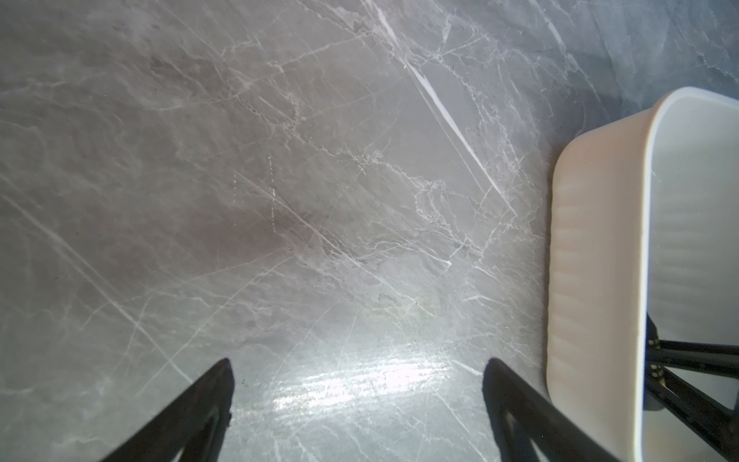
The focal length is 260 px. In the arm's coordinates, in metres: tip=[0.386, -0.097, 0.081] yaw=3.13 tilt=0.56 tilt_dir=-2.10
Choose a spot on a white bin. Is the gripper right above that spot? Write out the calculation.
White bin: pixel (645, 188)
Spot straight below the gripper: (328, 317)
Error right in the picture ~ 0.168 m
Error up in the picture ~ 0.071 m
Picture right, in the arm's axes = (cos(yaw), sin(yaw)) = (cos(3.13), sin(3.13)) = (-1.000, 0.012)
Picture up, in the arm's axes = (-sin(yaw), cos(yaw)) = (-0.012, -1.000)
Move = error right * picture right + error up * picture up = 0.168 * (-1.000, 0.012) + 0.071 * (-0.012, -1.000) = (-0.169, -0.069) m
Goal = tip + move = (0.386, -0.097) + (-0.169, -0.069) = (0.217, -0.166) m
Length of the move = sqrt((-0.169)**2 + (-0.069)**2) = 0.183 m
Lined up (within 0.02 m)? 0.183 >= 0.02, so no
